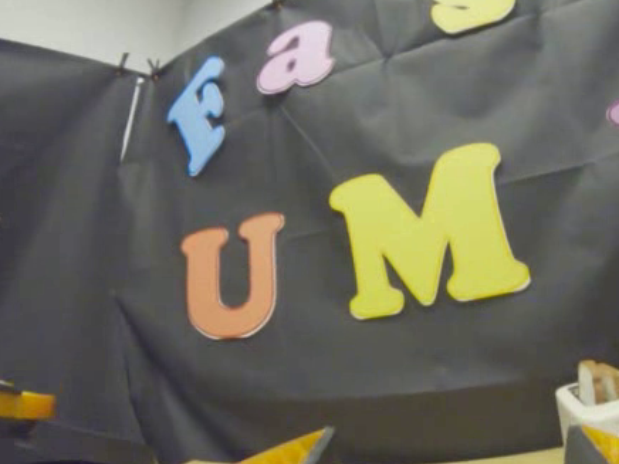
> 60 centimetres: is the spot at column 209, row 325 farther than that from the camera? Yes or no?
yes
> I want to know how far the spot at column 176, row 135 is from the camera.
137.5 centimetres
> Need depth of the spot at column 166, row 415 from the camera.
113.0 centimetres
> Distance of the spot at column 92, row 188 from the lens?
132.8 centimetres
> The spot at column 166, row 415 to the spot at column 92, row 188, how far?
76.8 centimetres
